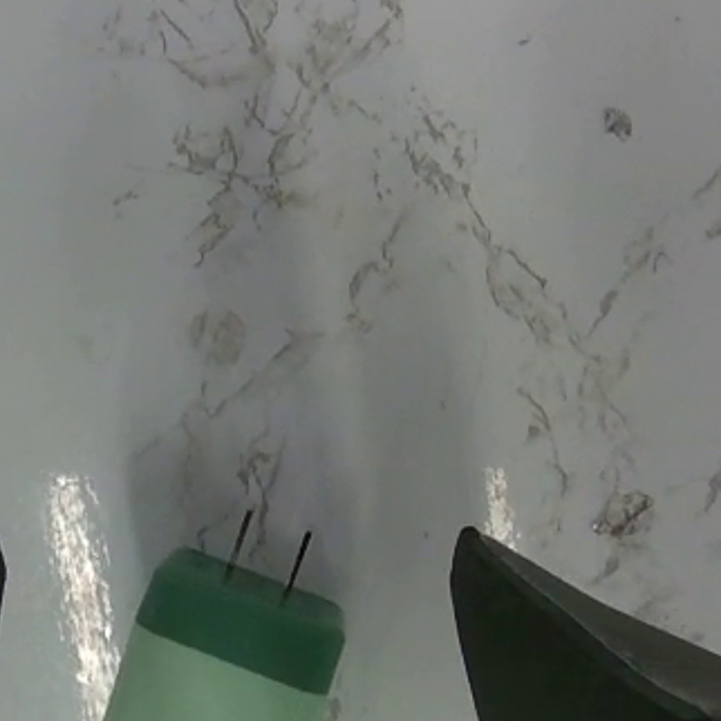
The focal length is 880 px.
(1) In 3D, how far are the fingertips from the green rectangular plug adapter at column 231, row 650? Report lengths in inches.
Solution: approx. 1.2 inches
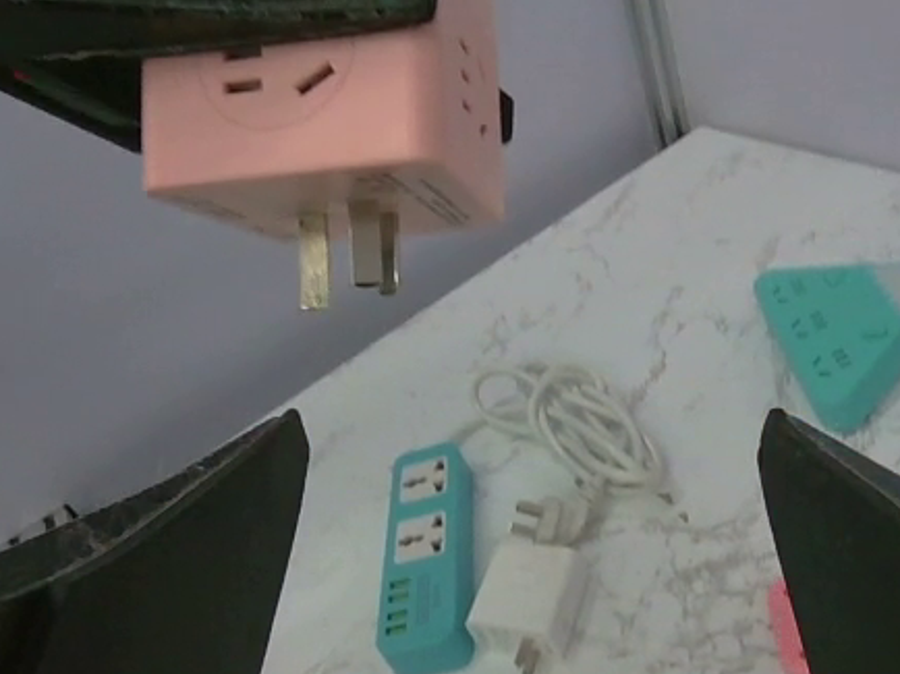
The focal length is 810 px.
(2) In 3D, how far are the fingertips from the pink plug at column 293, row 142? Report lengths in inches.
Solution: approx. 2.7 inches
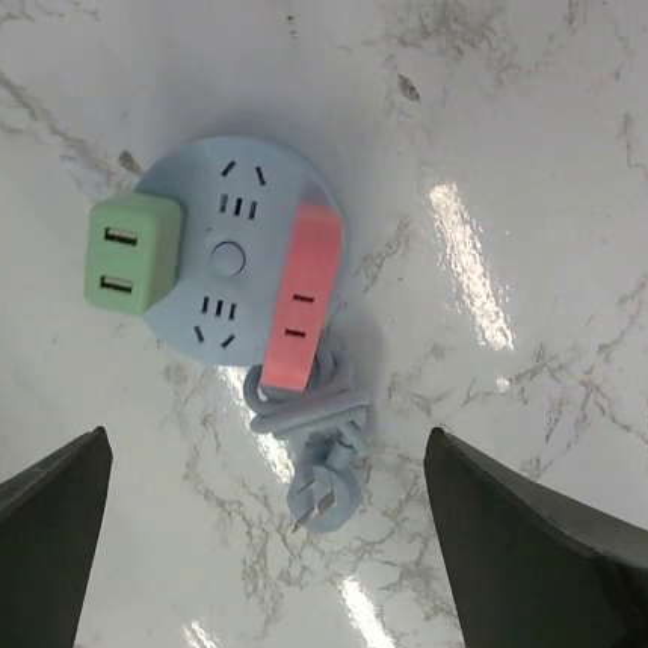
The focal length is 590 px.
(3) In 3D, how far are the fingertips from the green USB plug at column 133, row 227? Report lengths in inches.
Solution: approx. 4.1 inches
